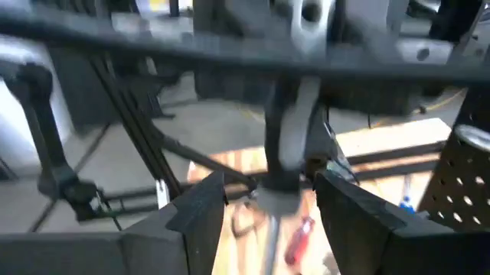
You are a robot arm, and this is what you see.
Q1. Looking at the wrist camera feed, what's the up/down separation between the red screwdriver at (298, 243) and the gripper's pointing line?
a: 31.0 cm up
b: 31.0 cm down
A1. b

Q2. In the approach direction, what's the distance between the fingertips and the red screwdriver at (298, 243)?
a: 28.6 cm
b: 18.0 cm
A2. a

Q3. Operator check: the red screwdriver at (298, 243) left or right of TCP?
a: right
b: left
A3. a

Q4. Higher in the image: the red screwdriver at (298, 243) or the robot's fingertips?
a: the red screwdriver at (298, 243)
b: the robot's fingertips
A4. b

